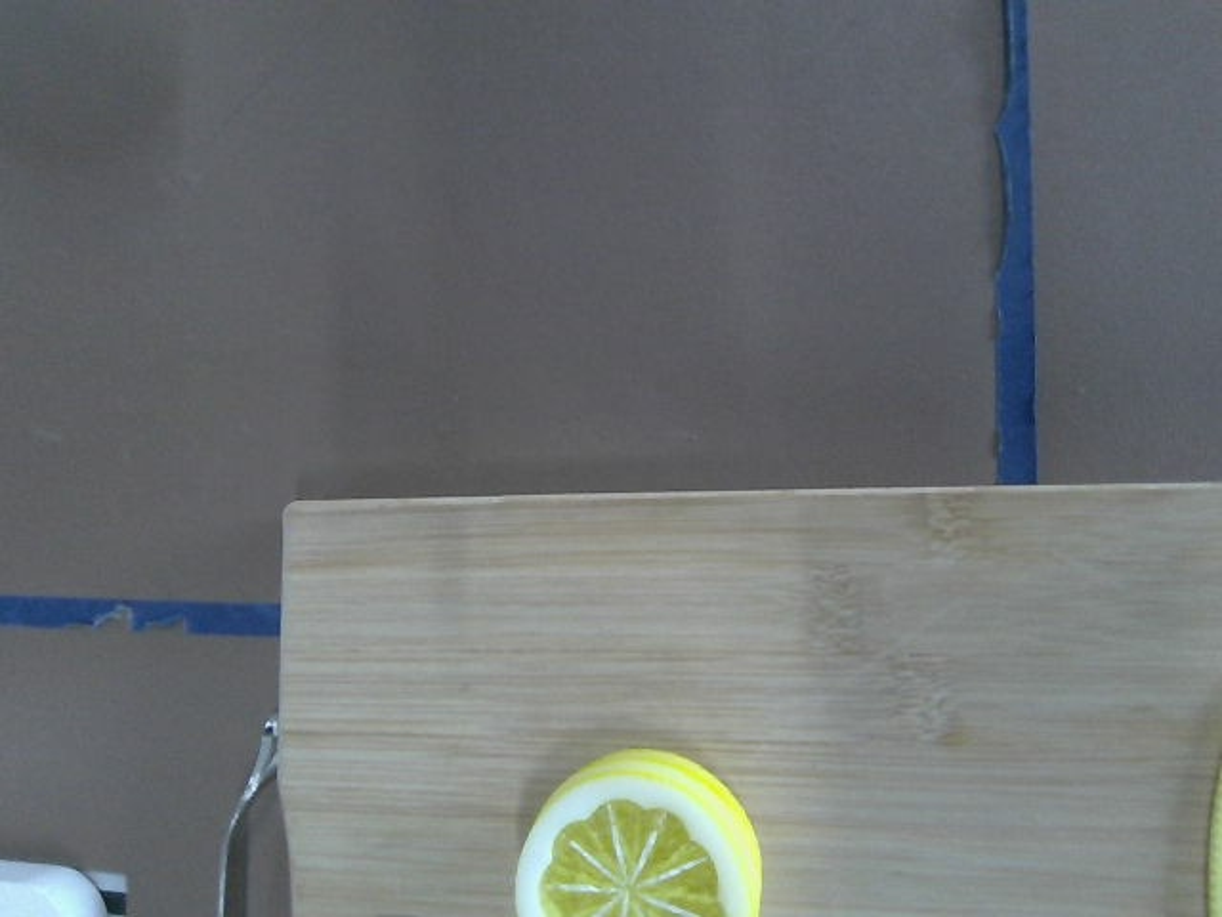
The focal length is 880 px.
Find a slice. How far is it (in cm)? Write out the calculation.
Location: (642, 835)
Edge pixels: (529, 832), (753, 832)
Apparent span = 753 - 529 = 224 px
Actual span ≈ 5.6 cm
Depth = focal length * actual span / apparent span = 880 * 5.6 / 224 = 22.0 cm
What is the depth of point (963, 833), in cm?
22.2
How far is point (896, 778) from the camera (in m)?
0.226
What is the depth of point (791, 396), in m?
0.254
